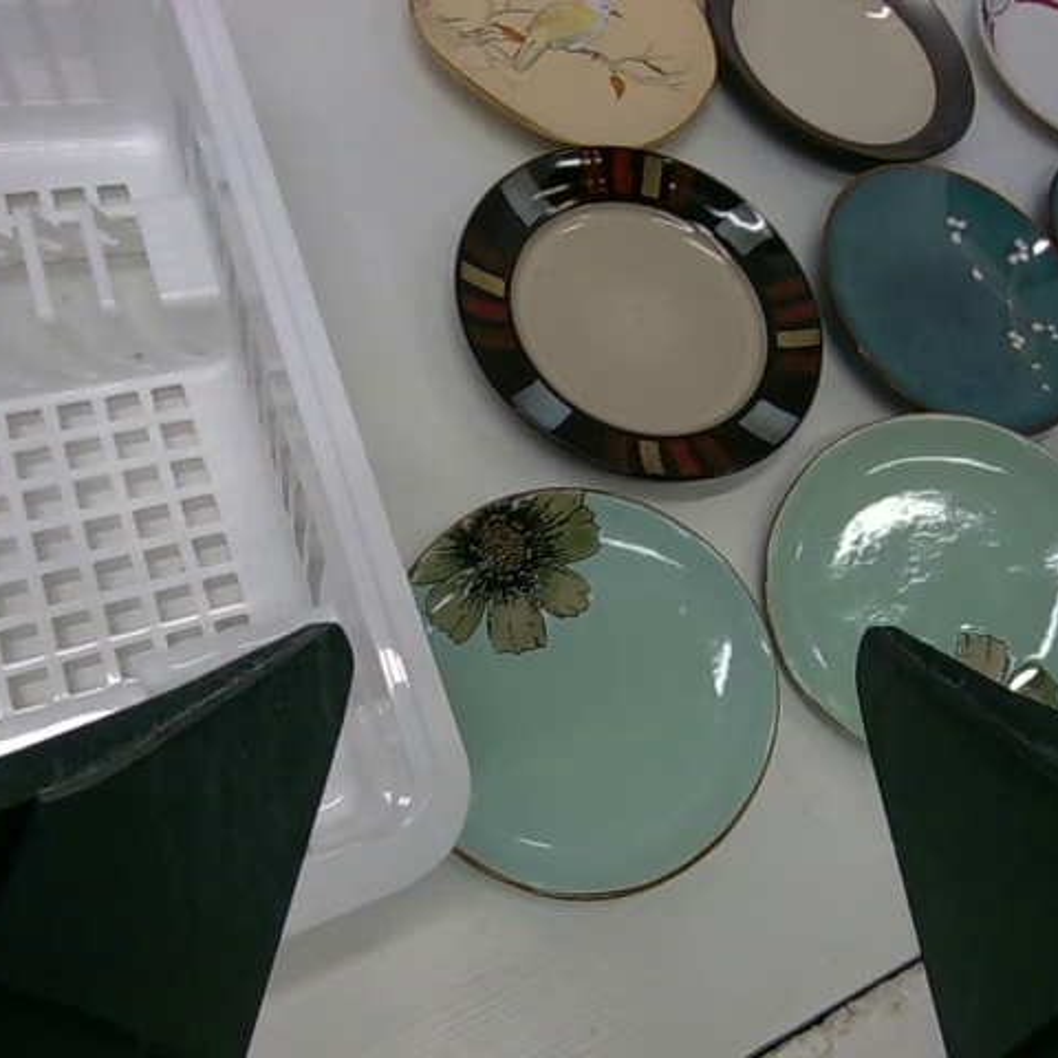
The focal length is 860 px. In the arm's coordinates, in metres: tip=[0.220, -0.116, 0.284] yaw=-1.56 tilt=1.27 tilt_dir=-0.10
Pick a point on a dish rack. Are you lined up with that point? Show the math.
Dish rack: pixel (162, 501)
Where the gripper would land, going straight down: (428, 784)
Gap right in the image ~ -0.131 m
Gap up in the image ~ 0.118 m
Image right, in the arm's axes = (cos(yaw), sin(yaw)) = (cos(-1.56), sin(-1.56)) = (0.011, -1.000)
Image up, in the arm's axes = (-sin(yaw), cos(yaw)) = (1.000, 0.011)
Move = gap right * image right + gap up * image up = -0.131 * (0.011, -1.000) + 0.118 * (1.000, 0.011) = (0.117, 0.132) m
Goal = tip + move = (0.220, -0.116) + (0.117, 0.132) = (0.337, 0.016) m
Distance to move = sqrt(0.117**2 + 0.132**2) = 0.176 m
Lined up (within 0.02 m)? 0.176 >= 0.02, so no
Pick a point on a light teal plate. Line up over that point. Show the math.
Light teal plate: pixel (602, 649)
Where the gripper would land, going straight down: (428, 784)
Gap right in the image ~ 0.082 m
Gap up in the image ~ 0.069 m
Image right, in the arm's axes = (cos(yaw), sin(yaw)) = (cos(-1.56), sin(-1.56)) = (0.011, -1.000)
Image up, in the arm's axes = (-sin(yaw), cos(yaw)) = (1.000, 0.011)
Move = gap right * image right + gap up * image up = 0.082 * (0.011, -1.000) + 0.069 * (1.000, 0.011) = (0.070, -0.081) m
Goal = tip + move = (0.220, -0.116) + (0.070, -0.081) = (0.290, -0.197) m
Distance to move = sqrt(0.070**2 + (-0.081)**2) = 0.107 m
Lined up already (within 0.02 m)? 0.107 >= 0.02, so no
